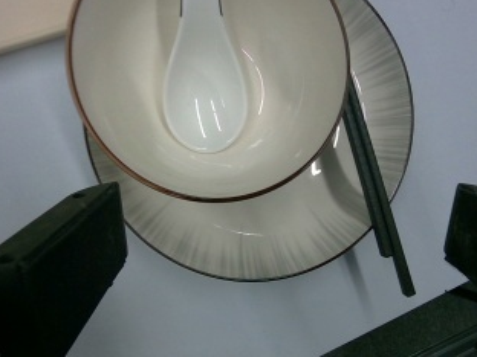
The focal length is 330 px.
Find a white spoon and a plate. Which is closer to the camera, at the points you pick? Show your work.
White spoon: pixel (204, 98), depth ≈ 17.5 cm
Plate: pixel (335, 205), depth ≈ 20.8 cm
Compare the depths: 17.5 < 20.8
Closer to the camera: white spoon
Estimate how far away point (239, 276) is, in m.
0.184
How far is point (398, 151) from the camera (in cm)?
19.9
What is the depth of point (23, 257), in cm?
5.6
